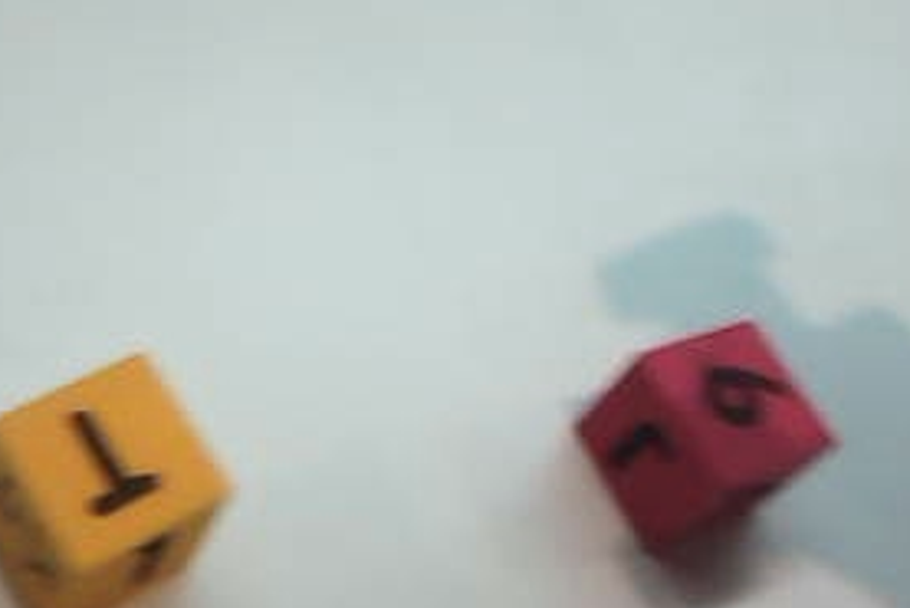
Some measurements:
From the image, the width of the red foam letter block seen at <707, 422> is estimated at 69 mm.
The red foam letter block seen at <707, 422> sits 472 mm from the camera.
